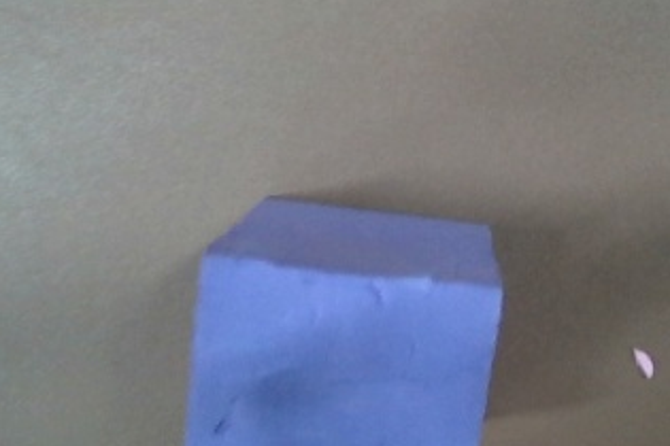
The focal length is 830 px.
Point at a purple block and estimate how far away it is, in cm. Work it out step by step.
Location: (343, 319)
Endpoints: (194, 351), (488, 388)
Apparent size = √((488 - 194)² + (388 - 351)²) = 296 px
Real size ≈ 6.0 cm
Depth = focal length × real size / apparent size = 830 × 6.0 / 296 = 16.8 cm
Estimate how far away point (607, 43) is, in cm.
21.6
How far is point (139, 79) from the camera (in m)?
0.217
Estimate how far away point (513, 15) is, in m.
0.214
